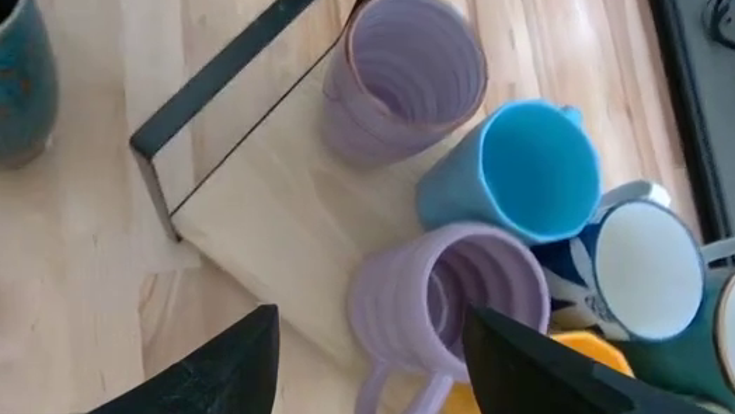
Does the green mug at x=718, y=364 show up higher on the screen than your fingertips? No
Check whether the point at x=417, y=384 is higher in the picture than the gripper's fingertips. No
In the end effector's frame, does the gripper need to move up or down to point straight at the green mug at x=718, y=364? Down
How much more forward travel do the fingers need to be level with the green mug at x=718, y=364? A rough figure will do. 12 centimeters
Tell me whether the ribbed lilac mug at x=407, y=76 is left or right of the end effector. Right
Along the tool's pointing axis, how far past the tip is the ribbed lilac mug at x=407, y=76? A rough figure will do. 23 centimeters
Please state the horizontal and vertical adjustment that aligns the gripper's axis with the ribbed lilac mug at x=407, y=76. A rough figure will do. Right by 4 centimeters, then up by 5 centimeters
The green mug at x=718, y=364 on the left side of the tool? No
